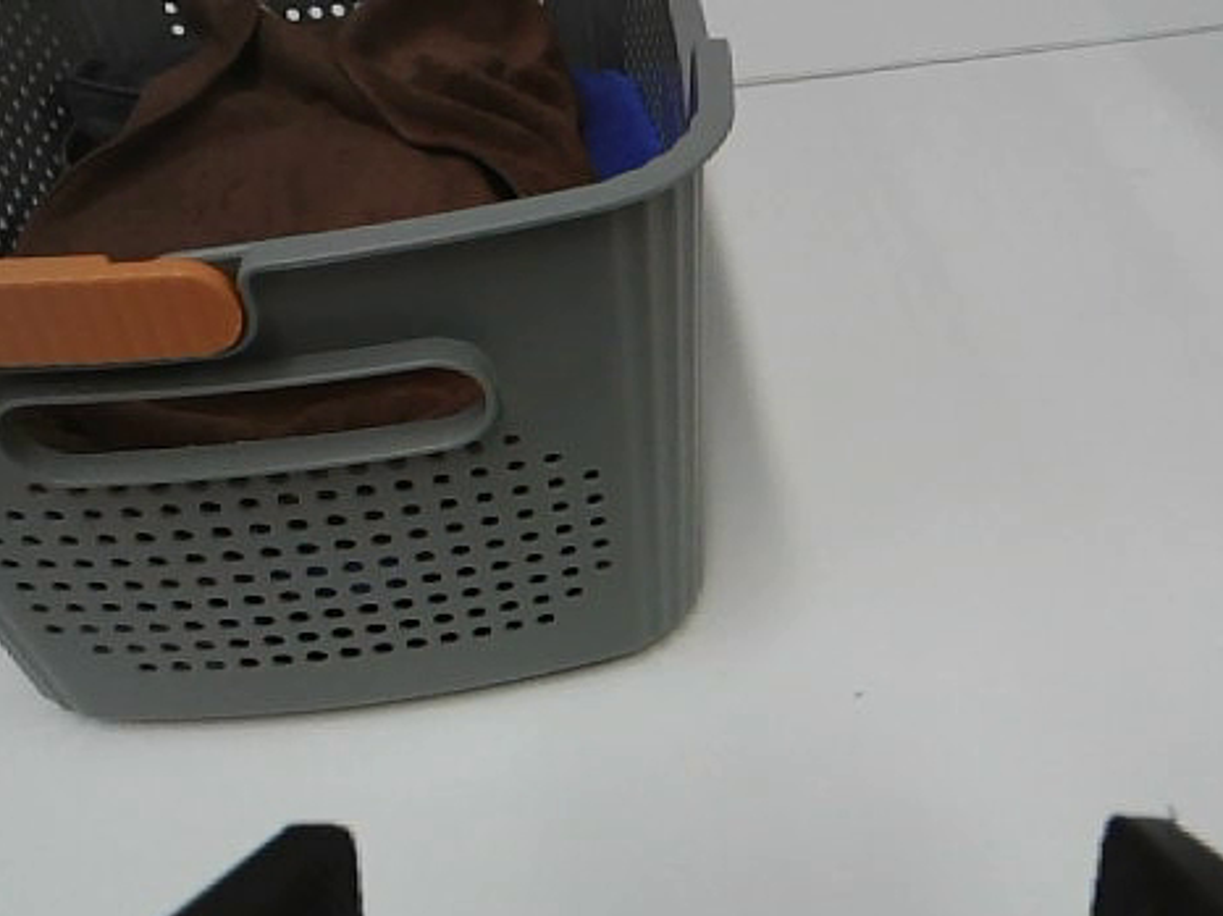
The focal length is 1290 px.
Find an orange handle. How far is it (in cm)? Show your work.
Pixel: (61, 311)
Endpoints: (64, 258), (67, 366)
Size in the image = √((67 - 64)² + (366 - 258)²) = 108 px
Actual size ≈ 2.4 cm
Depth = focal length · actual size / size in the image = 1290 · 2.4 / 108 = 28.7 cm
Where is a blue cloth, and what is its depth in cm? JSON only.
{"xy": [620, 108], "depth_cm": 55.3}
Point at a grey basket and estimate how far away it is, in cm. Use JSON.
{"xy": [331, 552], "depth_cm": 36.8}
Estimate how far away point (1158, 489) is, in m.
0.498
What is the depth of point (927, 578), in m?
0.470
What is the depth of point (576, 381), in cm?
33.7
